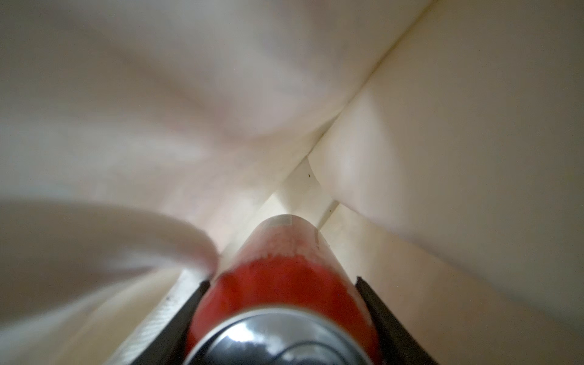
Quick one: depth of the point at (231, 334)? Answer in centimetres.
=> Close to 5.9 centimetres.
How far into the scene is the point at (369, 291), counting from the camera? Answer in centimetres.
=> Estimated at 7.9 centimetres.
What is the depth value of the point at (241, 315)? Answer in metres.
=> I'd estimate 0.058 metres.
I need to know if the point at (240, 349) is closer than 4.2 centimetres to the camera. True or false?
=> false
